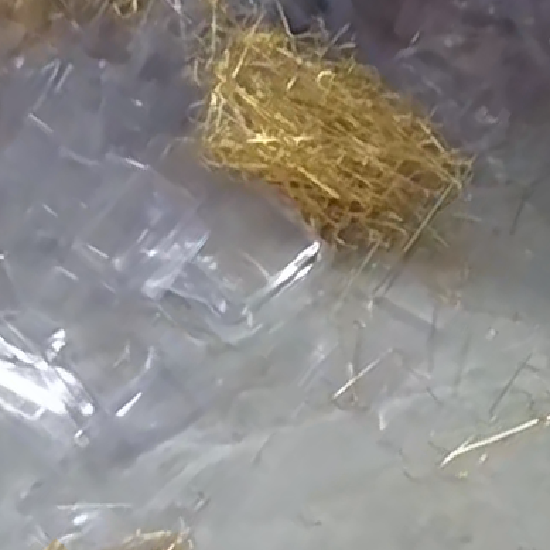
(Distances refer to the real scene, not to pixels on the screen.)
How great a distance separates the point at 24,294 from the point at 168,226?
3.79 inches

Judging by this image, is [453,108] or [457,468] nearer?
[457,468]

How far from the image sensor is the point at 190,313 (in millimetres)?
470

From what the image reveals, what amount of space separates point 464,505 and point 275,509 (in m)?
0.090

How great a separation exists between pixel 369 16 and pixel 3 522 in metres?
0.491

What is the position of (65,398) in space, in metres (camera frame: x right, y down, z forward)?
(-0.113, 0.067, 0.440)

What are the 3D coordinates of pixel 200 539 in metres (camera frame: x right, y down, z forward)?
(-0.035, 0.122, 0.372)

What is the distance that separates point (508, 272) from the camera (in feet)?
1.627

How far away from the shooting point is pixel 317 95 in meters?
0.507

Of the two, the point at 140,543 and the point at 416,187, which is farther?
the point at 416,187

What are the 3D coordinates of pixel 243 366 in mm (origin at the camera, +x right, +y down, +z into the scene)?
(-17, 51, 449)

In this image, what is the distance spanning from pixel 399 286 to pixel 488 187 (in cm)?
11.1

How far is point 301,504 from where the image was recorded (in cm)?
38.8

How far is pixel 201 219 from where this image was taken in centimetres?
48.9

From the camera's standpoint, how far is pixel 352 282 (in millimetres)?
490

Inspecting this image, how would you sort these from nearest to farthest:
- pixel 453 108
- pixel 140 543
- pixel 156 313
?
pixel 140 543 < pixel 156 313 < pixel 453 108

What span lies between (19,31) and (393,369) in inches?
12.88

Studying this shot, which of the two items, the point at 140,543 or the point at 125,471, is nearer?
the point at 140,543

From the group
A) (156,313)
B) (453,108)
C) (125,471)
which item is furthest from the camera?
(453,108)

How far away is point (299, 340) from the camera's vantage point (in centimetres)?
46.3

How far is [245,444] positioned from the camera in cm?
41.4

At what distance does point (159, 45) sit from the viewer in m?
0.563

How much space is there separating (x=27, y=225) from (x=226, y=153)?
0.138 meters
